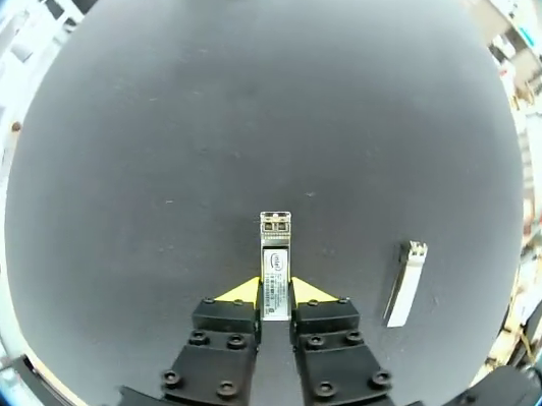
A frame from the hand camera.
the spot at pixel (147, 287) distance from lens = 114 millimeters
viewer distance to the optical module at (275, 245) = 104 millimeters
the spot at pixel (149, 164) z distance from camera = 120 millimeters
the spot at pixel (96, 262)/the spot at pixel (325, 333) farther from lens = the spot at pixel (96, 262)
